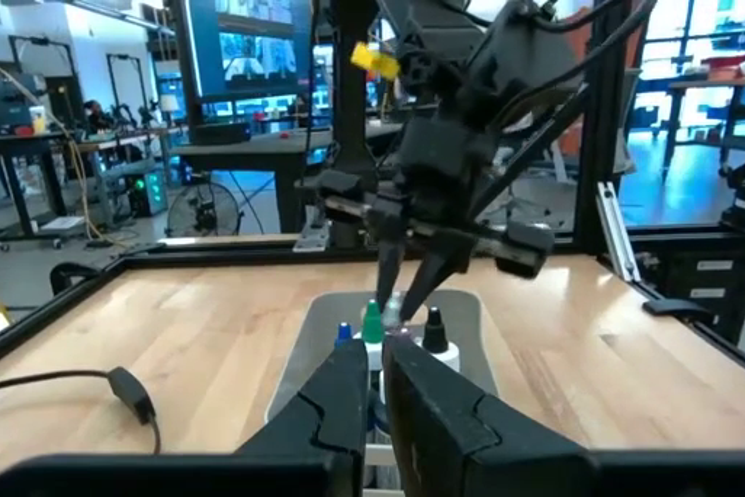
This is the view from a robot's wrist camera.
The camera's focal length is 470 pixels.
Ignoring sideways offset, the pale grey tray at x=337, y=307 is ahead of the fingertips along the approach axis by 27.1 centimetres.
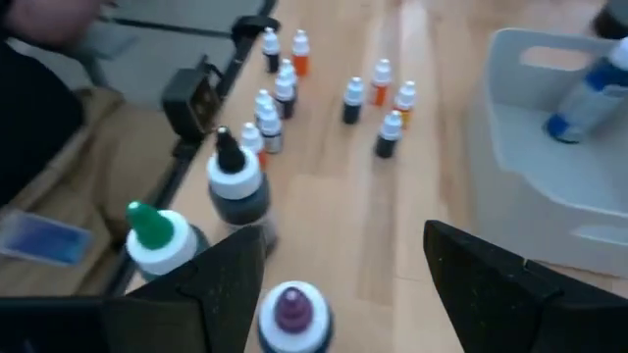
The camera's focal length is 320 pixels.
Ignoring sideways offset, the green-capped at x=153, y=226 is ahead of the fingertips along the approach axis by 2.1 centimetres.
